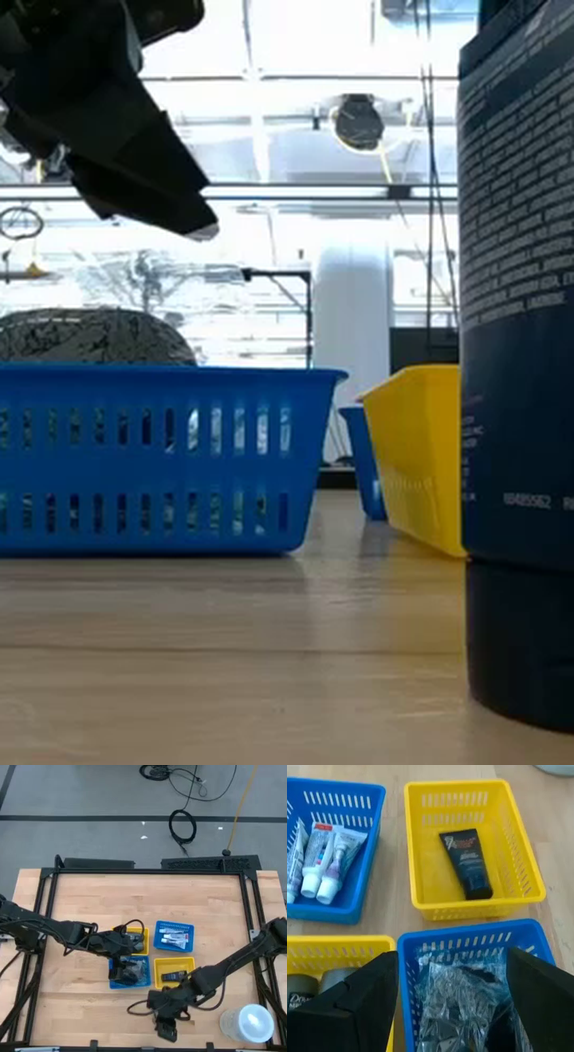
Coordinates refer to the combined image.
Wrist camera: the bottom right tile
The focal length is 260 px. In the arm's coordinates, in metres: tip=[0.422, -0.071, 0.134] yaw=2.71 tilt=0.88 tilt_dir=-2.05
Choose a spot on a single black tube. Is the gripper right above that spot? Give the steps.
Single black tube: at (469, 865)
Where the gripper would land: (436, 996)
Gap right in the picture ~ 0.040 m
Gap up in the picture ~ 0.140 m
Picture right, in the arm's axes = (cos(yaw), sin(yaw)) = (cos(2.71), sin(2.71)) = (-0.908, 0.418)
Picture up, in the arm's axes = (-sin(yaw), cos(yaw)) = (-0.418, -0.908)
Move = gap right * picture right + gap up * picture up = 0.040 * (-0.908, 0.418) + 0.140 * (-0.418, -0.908) = (-0.095, -0.110) m
New position = tip + move = (0.422, -0.071) + (-0.095, -0.110) = (0.327, -0.181) m
Length of the move = sqrt((-0.095)**2 + (-0.110)**2) = 0.145 m
Lined up (within 0.02 m)? 0.145 >= 0.02, so no
